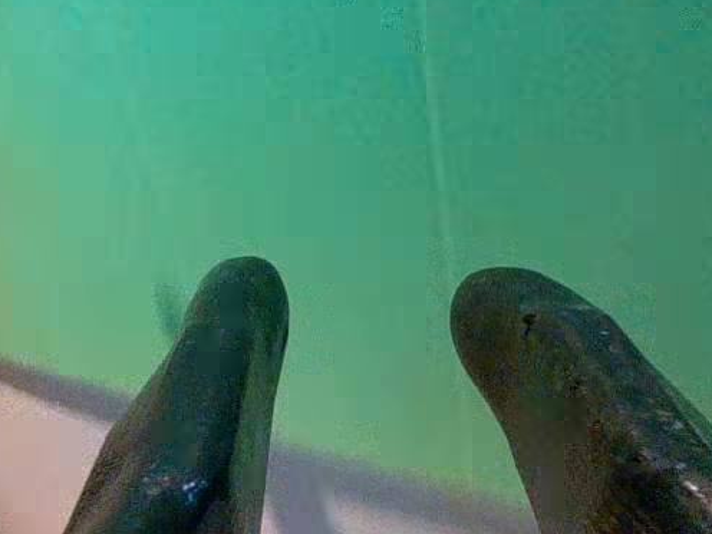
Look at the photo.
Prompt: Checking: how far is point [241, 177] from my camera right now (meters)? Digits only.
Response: 0.203

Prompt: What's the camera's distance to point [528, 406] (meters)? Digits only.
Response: 0.080

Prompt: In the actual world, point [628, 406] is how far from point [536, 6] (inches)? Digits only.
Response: 4.3

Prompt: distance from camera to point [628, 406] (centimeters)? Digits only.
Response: 6.3

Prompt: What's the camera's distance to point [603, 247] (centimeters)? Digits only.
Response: 15.9

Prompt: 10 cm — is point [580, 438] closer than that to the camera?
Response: yep

